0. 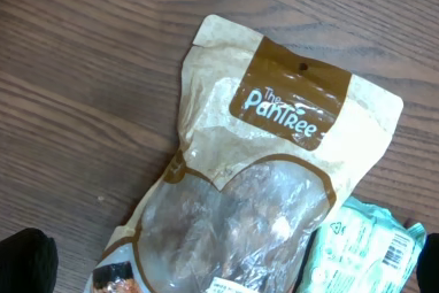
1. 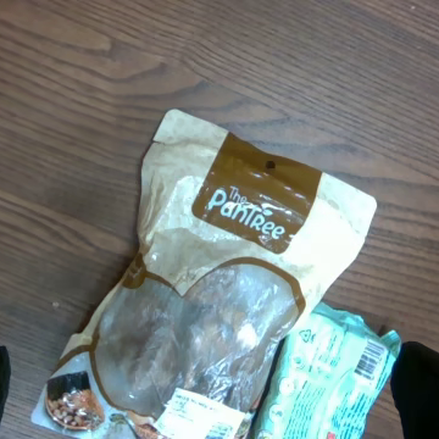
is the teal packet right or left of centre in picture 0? Right.
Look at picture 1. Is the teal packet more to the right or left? Right.
